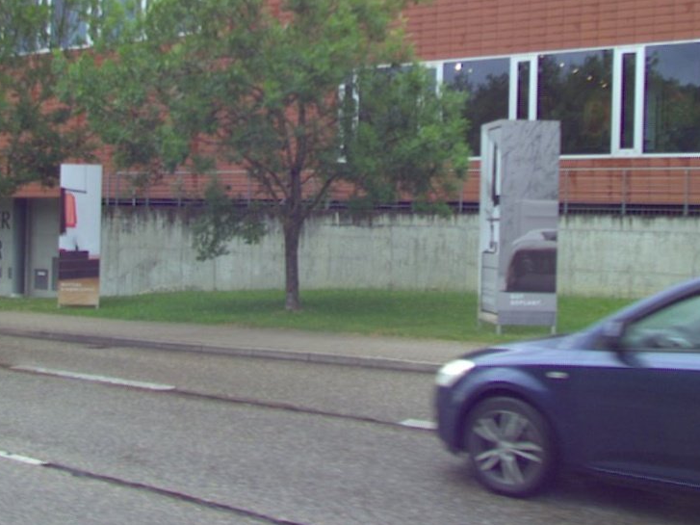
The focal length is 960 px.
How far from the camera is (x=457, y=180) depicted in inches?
640

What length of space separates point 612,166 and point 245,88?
10145 mm

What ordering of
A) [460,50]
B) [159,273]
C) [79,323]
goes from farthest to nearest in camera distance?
[159,273] → [460,50] → [79,323]

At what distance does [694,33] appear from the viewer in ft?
73.5

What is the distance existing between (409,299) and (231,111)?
6464 mm

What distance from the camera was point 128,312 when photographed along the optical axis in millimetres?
18939

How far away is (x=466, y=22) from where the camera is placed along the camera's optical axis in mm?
25029

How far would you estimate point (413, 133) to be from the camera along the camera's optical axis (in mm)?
16032

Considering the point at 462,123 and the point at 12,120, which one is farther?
the point at 12,120

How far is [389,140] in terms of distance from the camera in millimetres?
16747

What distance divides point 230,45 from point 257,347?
6798 mm

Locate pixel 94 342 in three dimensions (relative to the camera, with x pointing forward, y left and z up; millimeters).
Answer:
(15420, 4183, -1275)

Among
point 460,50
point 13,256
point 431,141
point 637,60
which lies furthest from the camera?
point 13,256

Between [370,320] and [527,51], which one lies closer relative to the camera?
[370,320]

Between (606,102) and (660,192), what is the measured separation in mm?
6716

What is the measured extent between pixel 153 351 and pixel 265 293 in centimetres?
862

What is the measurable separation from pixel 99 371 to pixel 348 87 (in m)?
7.99

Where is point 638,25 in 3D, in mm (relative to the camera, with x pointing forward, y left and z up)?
(23004, -6596, 5352)

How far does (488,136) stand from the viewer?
50.0ft

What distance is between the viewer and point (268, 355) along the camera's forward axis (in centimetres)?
1345

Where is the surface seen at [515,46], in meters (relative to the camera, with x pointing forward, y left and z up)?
(24.42, -4.06, 5.23)

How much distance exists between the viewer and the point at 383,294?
2195 cm

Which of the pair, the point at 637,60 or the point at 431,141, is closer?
the point at 431,141
